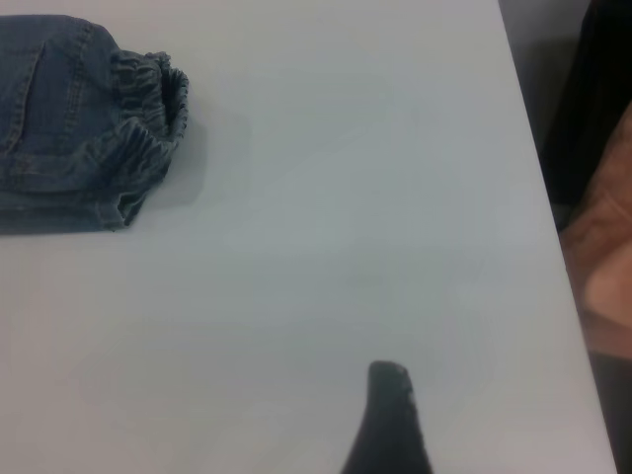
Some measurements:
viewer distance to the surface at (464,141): 55 cm
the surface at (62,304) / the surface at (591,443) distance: 39 cm
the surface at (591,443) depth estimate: 40 cm
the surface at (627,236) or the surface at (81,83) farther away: The surface at (627,236)
